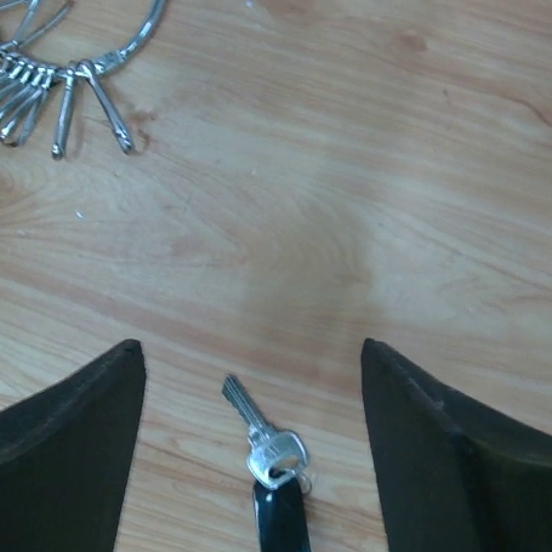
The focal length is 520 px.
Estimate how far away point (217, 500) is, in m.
0.24
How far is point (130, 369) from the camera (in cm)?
13.2
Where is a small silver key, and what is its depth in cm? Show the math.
Position in the image: (278, 460)
Opposite edges: (236, 377), (288, 481)
Apparent size = sqrt((288 - 236)^2 + (481 - 377)^2) = 116 px
Real size ≈ 5.1 cm
Depth = focal length * real size / apparent size = 520 * 5.1 / 116 = 22.9 cm
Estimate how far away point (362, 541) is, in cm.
23.5
